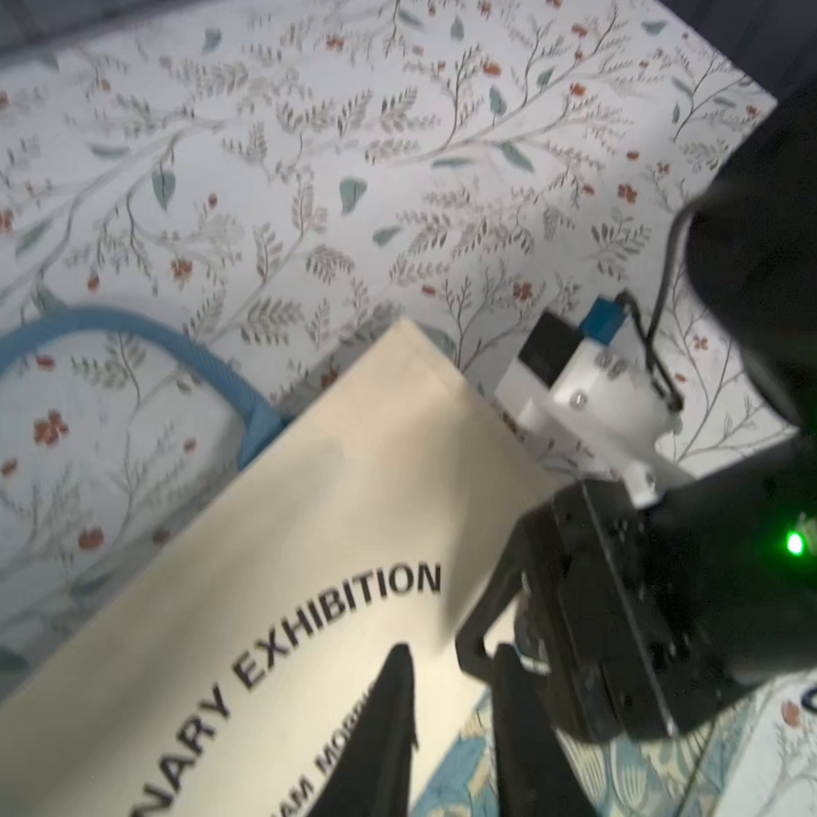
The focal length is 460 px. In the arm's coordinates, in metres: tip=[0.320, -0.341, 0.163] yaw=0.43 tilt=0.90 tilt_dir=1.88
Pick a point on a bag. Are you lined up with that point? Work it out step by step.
Bag: pixel (193, 707)
Going straight down, the gripper lands at: (405, 642)
Offset right in the picture: about -0.091 m
Offset up in the picture: about -0.023 m
Picture right, in the arm's axes = (cos(yaw), sin(yaw)) = (cos(0.43), sin(0.43)) = (0.909, 0.417)
Picture up, in the arm's axes = (-sin(yaw), cos(yaw)) = (-0.417, 0.909)
Move = offset right * picture right + offset up * picture up = -0.091 * (0.909, 0.417) + (-0.023) * (-0.417, 0.909) = (-0.073, -0.059) m
Goal = tip + move = (0.320, -0.341) + (-0.073, -0.059) = (0.247, -0.400) m
Distance to move = sqrt((-0.073)^2 + (-0.059)^2) = 0.094 m
Lined up (within 0.02 m)? 0.094 >= 0.02, so no
